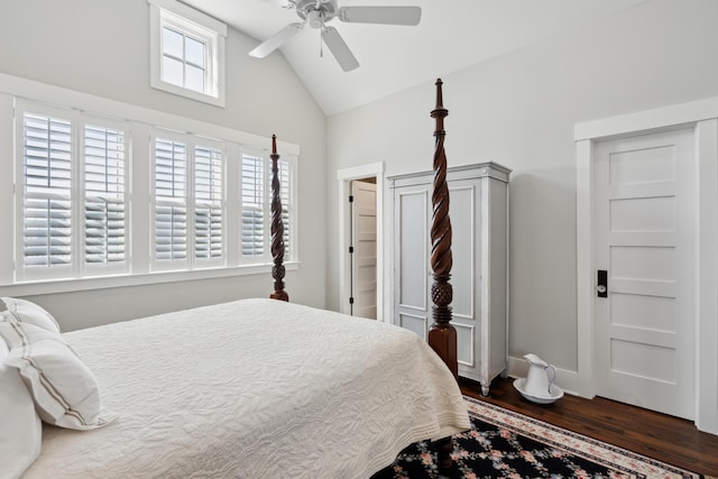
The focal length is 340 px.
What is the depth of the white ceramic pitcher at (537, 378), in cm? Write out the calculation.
Opposite edges: (537, 355), (537, 397)
Physical size ≈ 33.6 cm
Size in pixels = 397 - 355 = 42 px
Distance = focal length · physical size / size in pixels = 340 · 33.6 / 42 = 272.0 cm
